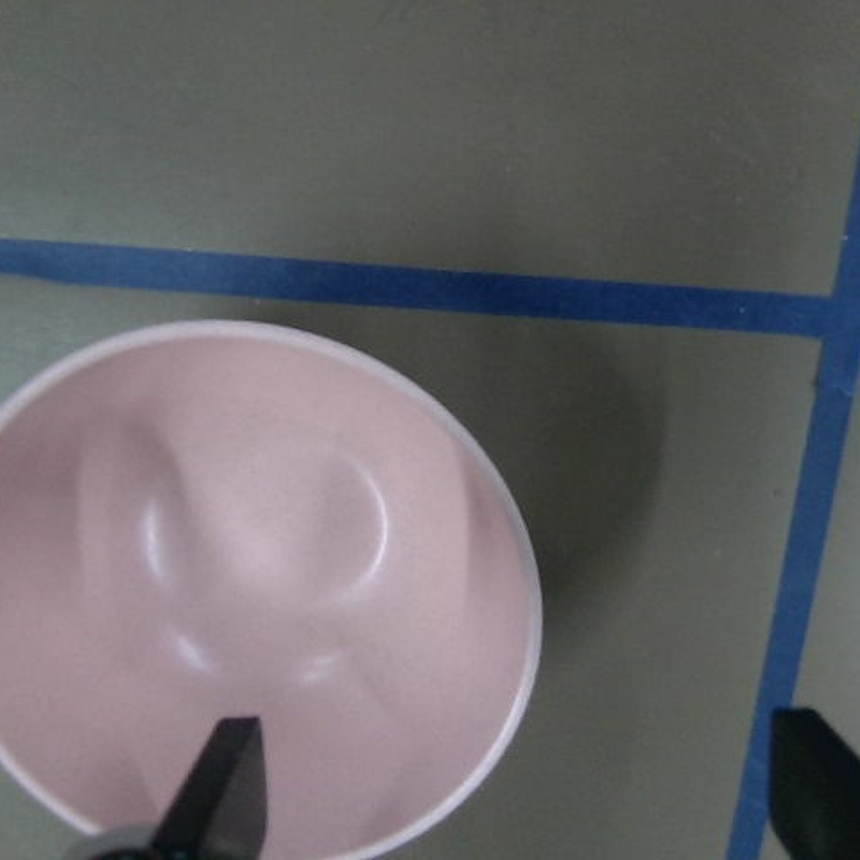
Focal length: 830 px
Query: Where does the small deep pink bowl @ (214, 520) sit laterally compared with the fingertips? Report lengths in centimetres. Answer in JSON. Positive means right.
Result: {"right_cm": -7.4}
Query: What advance is still needed to bring the fingertips level with the small deep pink bowl? Report lengths in centimetres. Answer in JSON.
Result: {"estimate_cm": 6.0}
